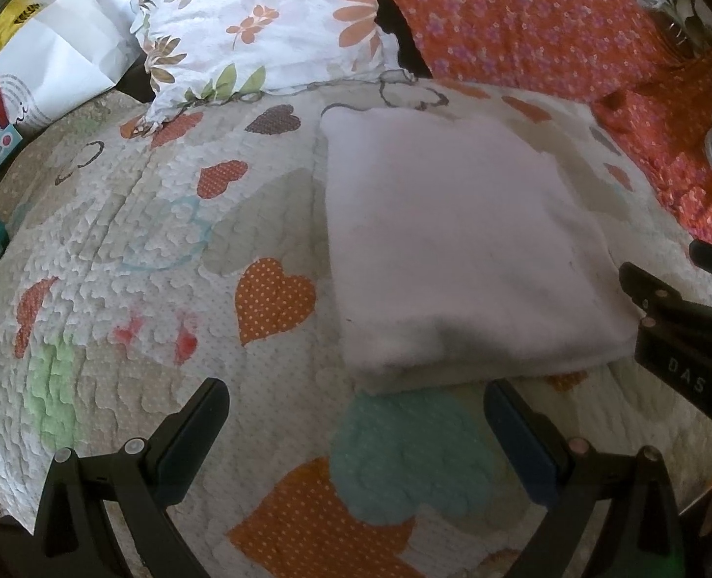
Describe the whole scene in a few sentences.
A folded pale pink cloth lies on a light quilted cover printed with hearts in orange, teal and other colours. Behind it are a white pillow with a leaf print and red flowery fabric, with a white bag at the upper left. Black gripper fingers reach in from the bottom and right edges.
Estimate depth: the spot at (430, 182).
174 mm.
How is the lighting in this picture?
Rather dim and uneven, with muted colours
Could you figure out which of the heart-patterned quilt located at (163, 257) and the pale pink garment located at (458, 243) is farther away?
The heart-patterned quilt.
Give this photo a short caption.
Folded pink cloth on a patterned bed
Which is the more distant of the spot at (310, 53) and the spot at (316, 187)?
The spot at (310, 53).
Work out which of the spot at (390, 44) and the spot at (107, 195) is closer to the camera.
The spot at (107, 195).
